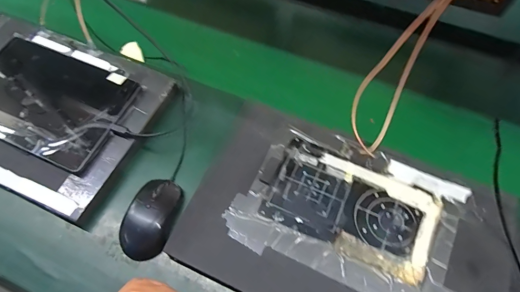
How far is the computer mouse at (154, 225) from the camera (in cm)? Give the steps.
Edges: (167, 179), (133, 260)
True size ≈ 11.8 cm
Apparent size = √((167 - 133)² + (260 - 179)²) = 88 px
Focal length ≈ 320 px
Depth = focal length · true size / apparent size = 320 · 11.8 / 88 = 42.9 cm
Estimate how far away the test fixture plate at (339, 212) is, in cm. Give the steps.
Edges: (259, 171), (431, 245)
True size ≈ 24.6 cm
Apparent size = √((431 - 259)² + (245 - 171)²) = 187 px
Depth = focal length · true size / apparent size = 320 · 24.6 / 187 = 42.1 cm
